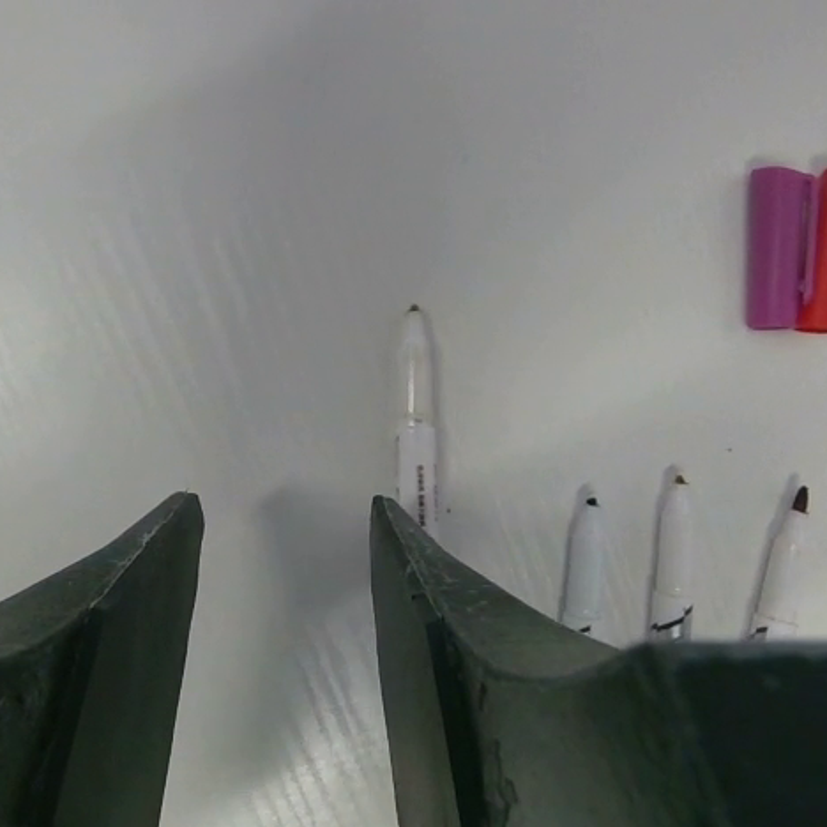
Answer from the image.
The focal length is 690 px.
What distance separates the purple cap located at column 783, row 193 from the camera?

Around 6.8 in.

